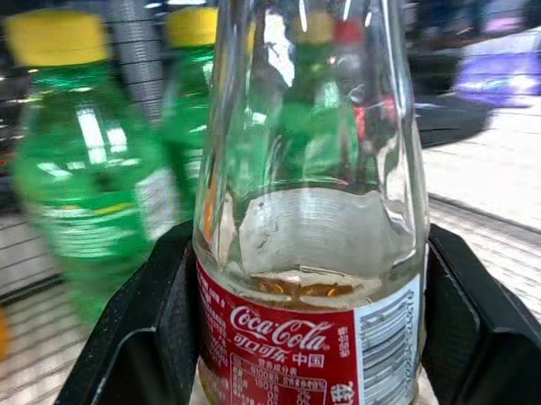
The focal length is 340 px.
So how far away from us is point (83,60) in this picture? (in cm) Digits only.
11.5
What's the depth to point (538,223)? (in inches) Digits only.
9.2
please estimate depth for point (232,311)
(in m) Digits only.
0.063
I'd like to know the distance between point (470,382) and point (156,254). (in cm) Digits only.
6.8
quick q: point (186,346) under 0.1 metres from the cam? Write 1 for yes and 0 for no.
1
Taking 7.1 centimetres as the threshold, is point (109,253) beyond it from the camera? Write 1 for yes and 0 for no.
1
